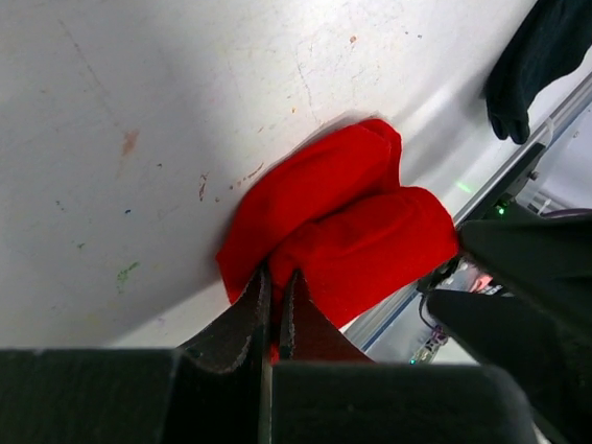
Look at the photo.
Q: what is the distance from camera to the surface at (551, 106) minus the distance to the surface at (221, 168)
Report lengths in millimetres. Leave out the unit.
A: 271
Q: distance the surface at (586, 66) and the surface at (551, 106)
Report lengths in millimetres. Leave out the unit.
A: 57
Q: For this image, is the camera closer to the surface at (586, 66) or not, when compared with the surface at (487, 303)?
A: no
Q: Please identify which of the surface at (490, 67) and the surface at (15, 53) is nearest the camera.
A: surface at (15, 53)
Q: how about the surface at (562, 210), is it farther than 400 millimeters from the camera
A: yes
